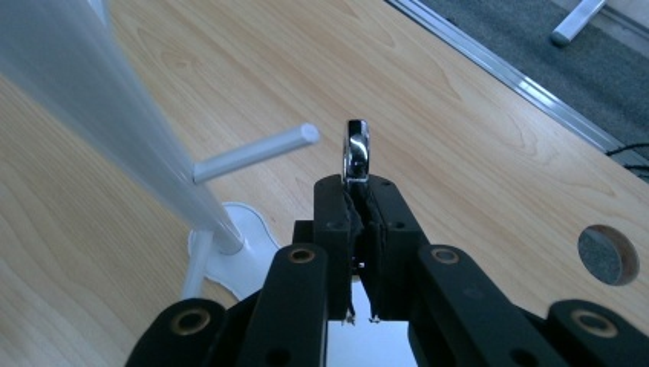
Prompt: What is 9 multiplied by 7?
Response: 63

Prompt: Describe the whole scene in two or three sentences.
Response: A black two-fingered gripper reaches over a light wood-grain tabletop with a shiny metal object between its fingertips. To the left stands a white post with pegs sticking out of it and a rounded white base. A round hole in the tabletop is on the right, and a metal strip and dark grey carpet show at the upper right.

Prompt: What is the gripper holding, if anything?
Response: A shiny silver ring-like object

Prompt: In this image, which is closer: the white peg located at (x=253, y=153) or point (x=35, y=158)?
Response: The white peg located at (x=253, y=153).

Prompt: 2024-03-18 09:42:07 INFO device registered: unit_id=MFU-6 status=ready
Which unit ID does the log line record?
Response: The log line records the unit ID MFU-6.

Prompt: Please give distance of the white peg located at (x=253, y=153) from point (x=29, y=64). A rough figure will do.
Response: 6 cm.

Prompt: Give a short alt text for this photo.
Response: Black gripper beside a white pegged stand

